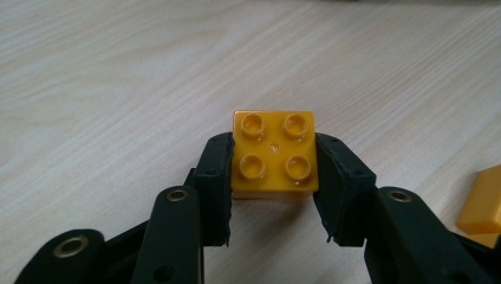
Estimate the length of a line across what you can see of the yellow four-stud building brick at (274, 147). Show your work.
Actual span ≈ 3.0 cm
Edge pixels: (274, 111), (274, 195)
Span in the image = 195 - 111 = 84 px
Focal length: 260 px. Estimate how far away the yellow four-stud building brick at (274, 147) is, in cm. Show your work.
Depth = focal length × actual span / span in the image = 260 × 3.0 / 84 = 9.3 cm
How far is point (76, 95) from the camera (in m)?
0.135
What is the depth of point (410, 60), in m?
0.148
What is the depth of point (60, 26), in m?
0.154
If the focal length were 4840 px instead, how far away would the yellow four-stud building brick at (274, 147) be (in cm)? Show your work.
Depth = focal length × actual span / span in the image = 4840 × 3.0 / 84 = 172.9 cm
